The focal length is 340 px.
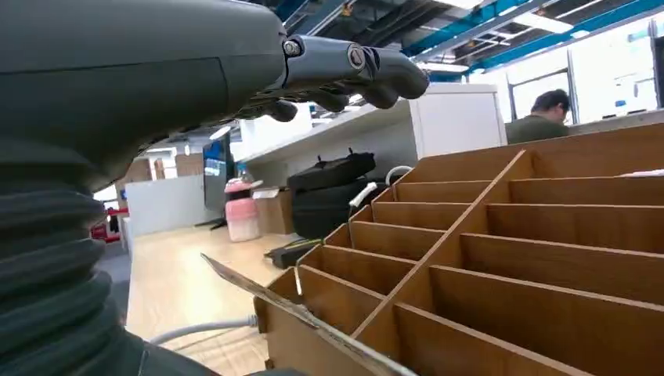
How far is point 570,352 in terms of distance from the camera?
0.340 ft

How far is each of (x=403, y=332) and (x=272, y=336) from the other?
98 mm

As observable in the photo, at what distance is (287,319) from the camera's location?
17.7cm

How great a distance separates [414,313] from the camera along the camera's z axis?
0.126 m

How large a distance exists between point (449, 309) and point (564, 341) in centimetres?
4.3

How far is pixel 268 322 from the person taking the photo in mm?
203

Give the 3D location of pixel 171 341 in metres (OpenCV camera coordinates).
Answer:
(-0.150, 0.143, 0.318)

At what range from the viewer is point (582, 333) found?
0.100 m

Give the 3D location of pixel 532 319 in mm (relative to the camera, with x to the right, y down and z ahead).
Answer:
(67, 43, 112)

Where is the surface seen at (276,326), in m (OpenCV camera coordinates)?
(-0.031, 0.077, 0.192)

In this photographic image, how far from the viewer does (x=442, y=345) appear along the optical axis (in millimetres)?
116

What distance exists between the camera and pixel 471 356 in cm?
10.6

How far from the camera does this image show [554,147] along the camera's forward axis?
0.186m

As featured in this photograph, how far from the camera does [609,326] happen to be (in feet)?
0.310
